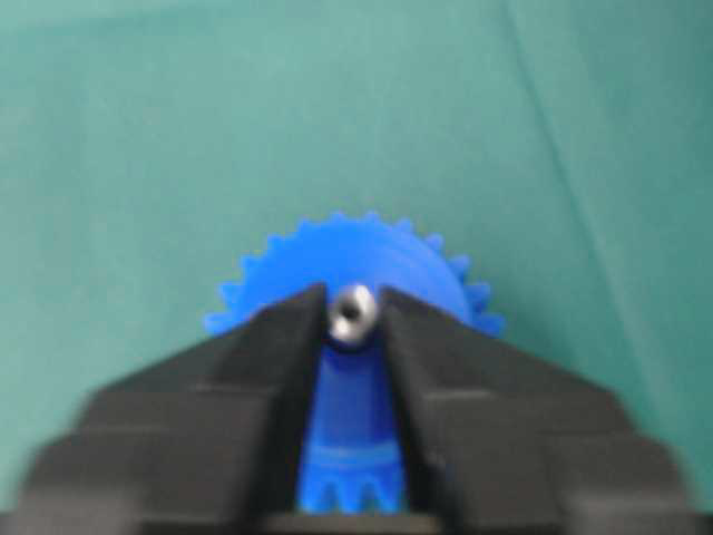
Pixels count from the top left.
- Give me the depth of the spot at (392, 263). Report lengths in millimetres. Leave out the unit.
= 177
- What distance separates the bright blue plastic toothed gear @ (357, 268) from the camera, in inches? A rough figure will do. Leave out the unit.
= 7
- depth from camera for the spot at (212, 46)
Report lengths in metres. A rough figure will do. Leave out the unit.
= 0.26
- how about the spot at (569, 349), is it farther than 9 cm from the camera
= yes
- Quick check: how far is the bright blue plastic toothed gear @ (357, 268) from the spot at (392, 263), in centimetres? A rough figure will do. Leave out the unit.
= 1
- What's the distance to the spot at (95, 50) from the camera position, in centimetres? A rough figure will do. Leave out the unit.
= 27
